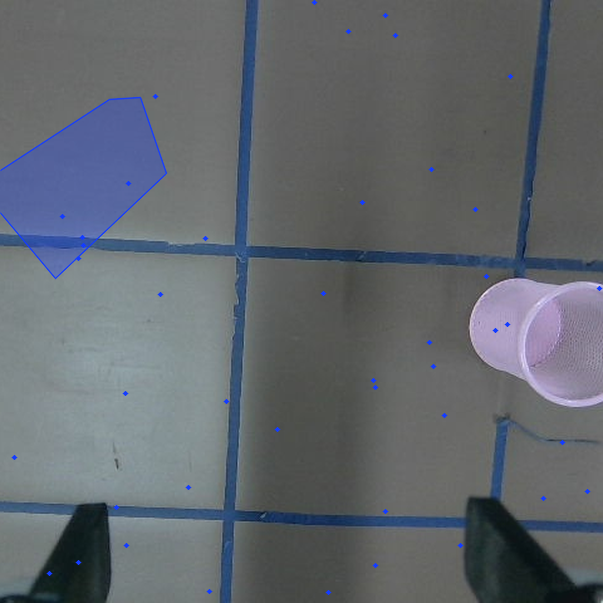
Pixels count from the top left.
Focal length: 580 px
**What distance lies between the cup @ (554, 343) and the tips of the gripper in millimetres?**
441 mm

